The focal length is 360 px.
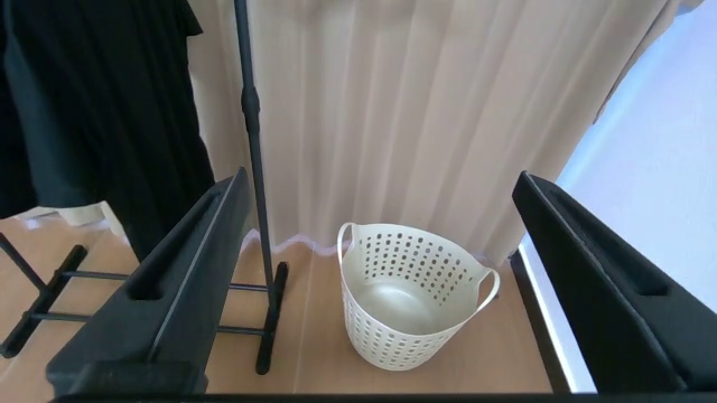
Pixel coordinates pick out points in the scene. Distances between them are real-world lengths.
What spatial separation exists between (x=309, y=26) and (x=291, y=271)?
82.5 cm

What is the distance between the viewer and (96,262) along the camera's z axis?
1230 millimetres

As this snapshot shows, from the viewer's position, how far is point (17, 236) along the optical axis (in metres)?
1.26

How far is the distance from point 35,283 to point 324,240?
939 millimetres

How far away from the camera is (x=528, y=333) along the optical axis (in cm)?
126.6

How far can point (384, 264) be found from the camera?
129.7cm

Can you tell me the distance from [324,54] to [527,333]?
114.4 centimetres

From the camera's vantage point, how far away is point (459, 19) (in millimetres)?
886

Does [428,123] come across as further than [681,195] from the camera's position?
Yes

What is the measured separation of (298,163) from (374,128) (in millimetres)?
282

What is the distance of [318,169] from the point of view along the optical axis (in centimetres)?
122.4

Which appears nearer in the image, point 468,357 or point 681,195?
point 681,195

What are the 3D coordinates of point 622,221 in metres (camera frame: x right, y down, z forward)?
(0.655, 0.046, 0.866)

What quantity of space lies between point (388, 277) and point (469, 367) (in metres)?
0.39

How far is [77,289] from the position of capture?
115.5 cm

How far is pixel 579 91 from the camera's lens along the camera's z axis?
0.93m

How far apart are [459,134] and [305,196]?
0.58m

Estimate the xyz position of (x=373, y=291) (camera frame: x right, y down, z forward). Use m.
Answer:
(0.069, 0.321, 1.288)

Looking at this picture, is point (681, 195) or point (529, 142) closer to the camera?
point (681, 195)

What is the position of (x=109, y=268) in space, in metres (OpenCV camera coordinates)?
(-0.839, 0.227, 1.222)

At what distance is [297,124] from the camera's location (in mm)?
1078
